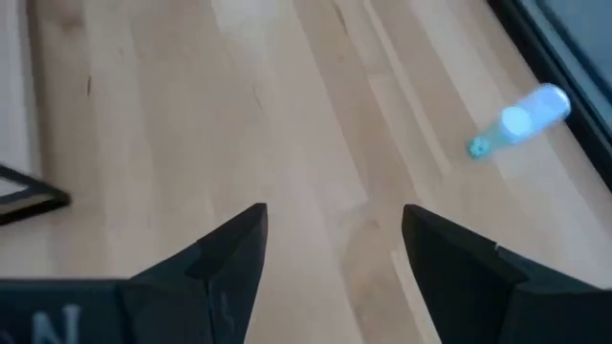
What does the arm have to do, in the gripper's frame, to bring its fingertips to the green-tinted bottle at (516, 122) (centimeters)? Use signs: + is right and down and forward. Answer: +17.1, -0.1, +16.4
